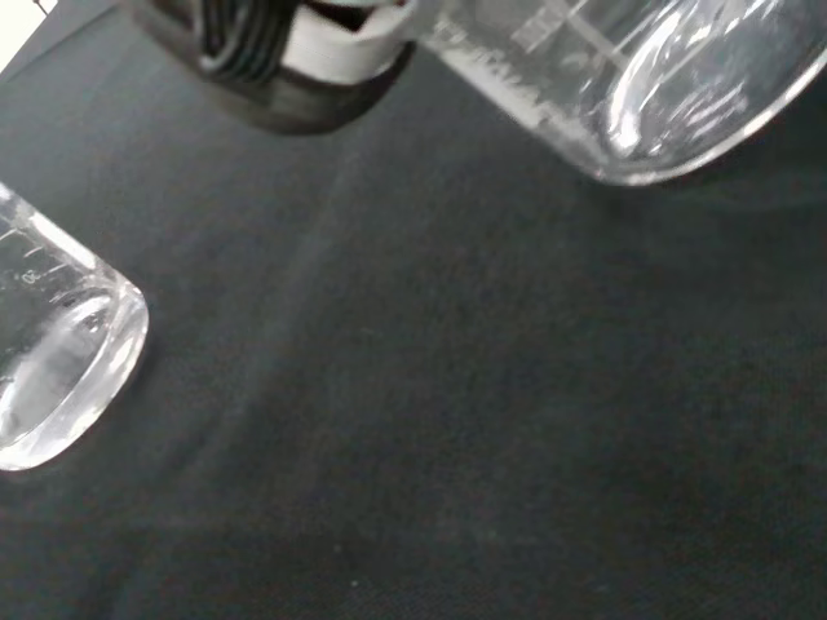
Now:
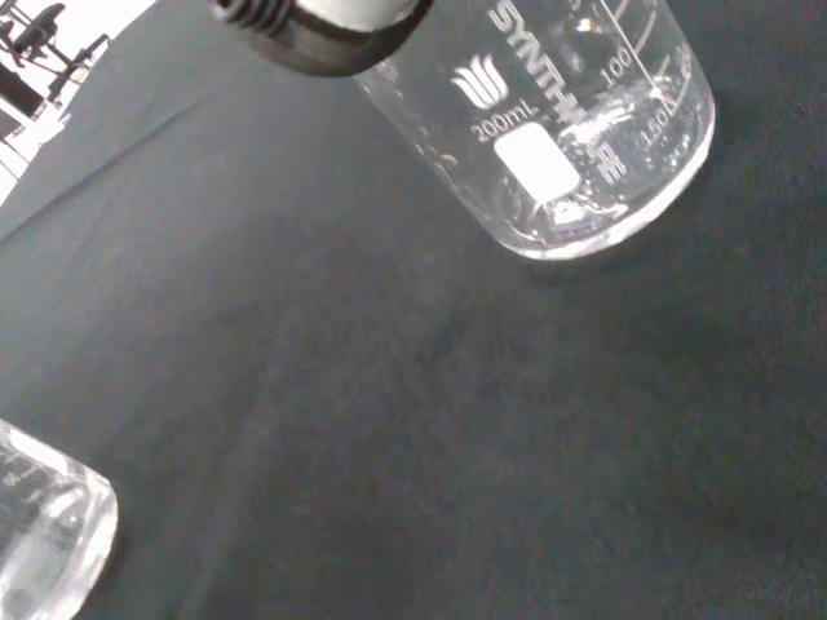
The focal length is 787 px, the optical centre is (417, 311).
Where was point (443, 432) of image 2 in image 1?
[552, 256]
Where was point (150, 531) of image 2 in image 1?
[185, 345]
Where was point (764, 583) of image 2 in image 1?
out of view
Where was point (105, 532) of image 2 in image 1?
[132, 343]
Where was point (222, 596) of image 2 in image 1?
[269, 414]
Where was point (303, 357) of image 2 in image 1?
[374, 175]
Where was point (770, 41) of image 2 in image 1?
out of view
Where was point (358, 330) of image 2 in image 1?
[444, 148]
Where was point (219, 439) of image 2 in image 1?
[269, 257]
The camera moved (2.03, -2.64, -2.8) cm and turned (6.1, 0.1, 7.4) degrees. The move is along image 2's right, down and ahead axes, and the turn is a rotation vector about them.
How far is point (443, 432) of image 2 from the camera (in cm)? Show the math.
In image 1: (552, 256)
Lens distortion: small
Corrected for the turn = (552, 256) rotated by (-6.1, -0.1, -7.4) degrees = (547, 323)
Disparity in y = 323 − 432 = -109 px
Pixels from centre = 323 − 311 = 12 px
Depth = (focal length × move down − pixels from centre × move ahead) / disparity = (787 × (-2.64) − 12 × (-2.8)) / (-109) = (-2077.68 − (-33.6)) / (-109) = -2044.08 / (-109) = 18.8 cm
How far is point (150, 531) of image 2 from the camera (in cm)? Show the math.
In image 1: (185, 345)
Lens distortion: small
Corrected for the turn = (185, 345) rotated by (-6.1, -0.1, -7.4) degrees = (192, 460)
Disparity in y = 460 − 531 = -71 px
Pixels from centre = 460 − 311 = 149 px
Depth = (focal length × move down − pixels from centre × move ahead) / disparity = (787 × (-2.64) − 149 × (-2.8)) / (-71) = (-2077.68 − (-417.2)) / (-71) = -1660.48 / (-71) = 23.4 cm
